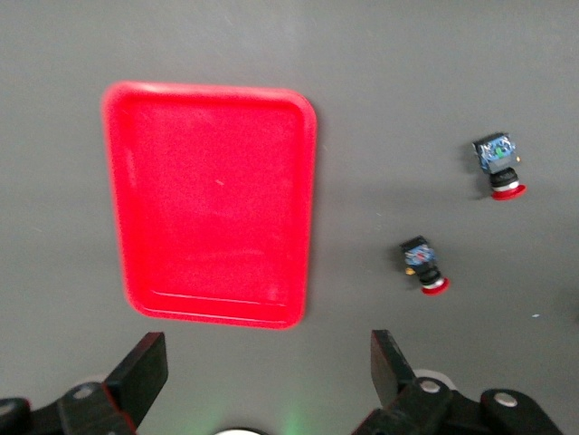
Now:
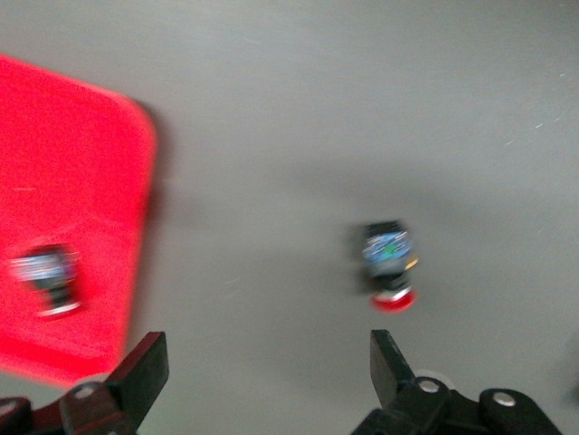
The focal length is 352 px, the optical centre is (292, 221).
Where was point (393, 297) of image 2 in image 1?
[509, 191]
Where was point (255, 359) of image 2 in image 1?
[402, 280]
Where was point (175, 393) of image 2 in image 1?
[340, 328]
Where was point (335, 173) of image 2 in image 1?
[441, 110]
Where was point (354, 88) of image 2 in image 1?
[444, 43]
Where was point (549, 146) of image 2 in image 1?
out of view
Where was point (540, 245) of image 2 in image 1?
out of view
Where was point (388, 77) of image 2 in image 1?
[468, 28]
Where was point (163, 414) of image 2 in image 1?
[332, 350]
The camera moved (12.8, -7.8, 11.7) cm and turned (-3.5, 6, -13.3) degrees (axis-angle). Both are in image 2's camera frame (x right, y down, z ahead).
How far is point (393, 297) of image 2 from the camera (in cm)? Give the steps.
In image 1: (509, 191)
Lens distortion: small
With the camera's turn undone = (509, 191) rotated by (3.5, -6, 13.3) degrees = (465, 216)
Parallax in y = 216 − 297 = -81 px
Pixels from centre = 216 − 221 = -5 px
Depth = (focal length × move down − pixels from centre × move ahead) / parallax = (352 × (-7.8) − (-5) × 11.7) / (-81) = (-2745.6 − (-58.5)) / (-81) = -2687.1 / (-81) = 33.2 cm
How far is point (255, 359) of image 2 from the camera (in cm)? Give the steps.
In image 1: (402, 280)
Lens distortion: small
With the camera's turn undone = (402, 280) rotated by (3.5, -6, 13.3) degrees = (349, 276)
Parallax in x = 349 − 255 = 94 px
Pixels from centre = 349 − 292 = 57 px
Depth = (focal length × move right − pixels from centre × move ahead) / parallax = (352 × 12.8 − 57 × 11.7) / 94 = (4505.6 − 666.9) / 94 = 3838.7 / 94 = 40.8 cm
